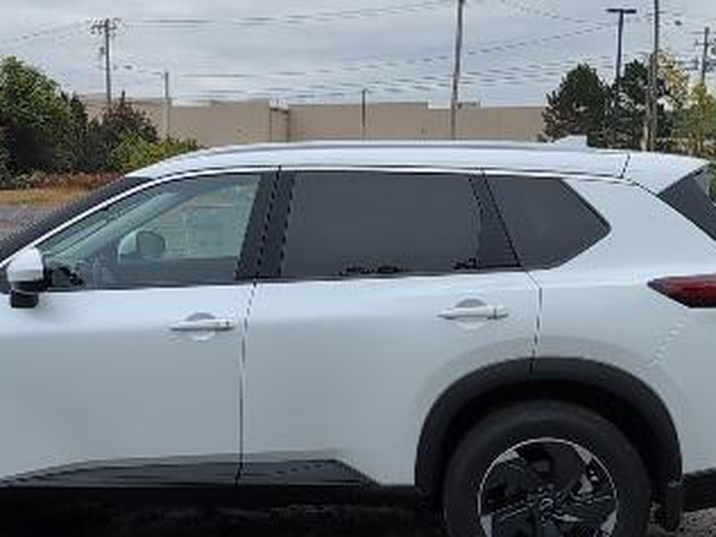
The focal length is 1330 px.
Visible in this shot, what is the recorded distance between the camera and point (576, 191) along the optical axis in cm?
518

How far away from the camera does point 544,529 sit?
4.96m

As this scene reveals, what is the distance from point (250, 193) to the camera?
5270mm

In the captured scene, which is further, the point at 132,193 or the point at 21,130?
the point at 21,130

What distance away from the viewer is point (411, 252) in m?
5.13

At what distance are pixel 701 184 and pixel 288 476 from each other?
196cm

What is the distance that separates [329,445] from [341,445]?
0.04 meters

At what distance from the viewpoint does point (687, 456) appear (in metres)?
4.95

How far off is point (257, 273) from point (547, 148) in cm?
128

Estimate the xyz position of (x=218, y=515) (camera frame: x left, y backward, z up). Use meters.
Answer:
(0.66, -6.23, -1.17)

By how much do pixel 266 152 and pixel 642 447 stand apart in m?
1.87

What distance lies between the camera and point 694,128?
7931 cm

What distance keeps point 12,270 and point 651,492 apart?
2536 mm

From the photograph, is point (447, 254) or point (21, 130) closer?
point (447, 254)

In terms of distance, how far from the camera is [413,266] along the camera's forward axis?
5104 mm

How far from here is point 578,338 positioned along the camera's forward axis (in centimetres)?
492

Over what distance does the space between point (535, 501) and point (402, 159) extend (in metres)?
1.42

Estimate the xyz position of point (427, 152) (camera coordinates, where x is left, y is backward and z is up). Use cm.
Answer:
(-27, -532, 46)

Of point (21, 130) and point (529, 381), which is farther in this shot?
point (21, 130)

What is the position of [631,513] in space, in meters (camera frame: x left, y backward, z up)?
(-1.00, -4.91, -0.90)

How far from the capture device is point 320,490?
5001 mm
